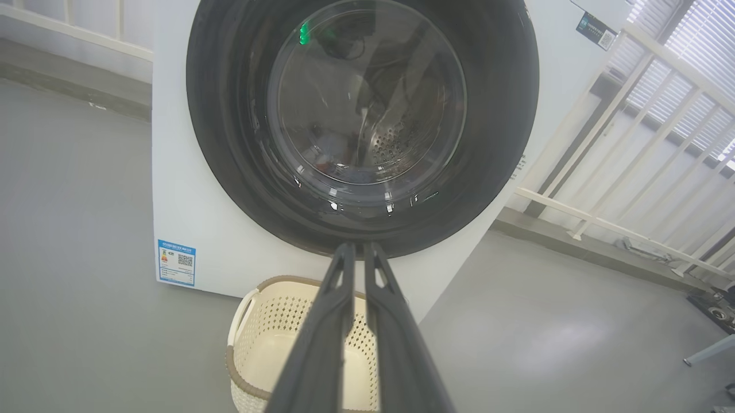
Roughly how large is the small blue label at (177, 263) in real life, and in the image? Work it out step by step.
True span ≈ 6.7 cm
Opposite edges: (158, 262), (194, 264)
Apparent span = sqrt((194 - 158)^2 + (264 - 262)^2) = 36 px
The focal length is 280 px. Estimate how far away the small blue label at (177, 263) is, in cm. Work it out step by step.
Depth = focal length * true span / apparent span = 280 * 6.7 / 36 = 52.1 cm
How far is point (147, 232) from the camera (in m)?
0.634
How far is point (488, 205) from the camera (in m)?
0.459
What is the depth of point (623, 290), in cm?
130.8
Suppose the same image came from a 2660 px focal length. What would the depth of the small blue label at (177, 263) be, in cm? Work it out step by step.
Depth = focal length * true span / apparent span = 2660 * 6.7 / 36 = 495.1 cm
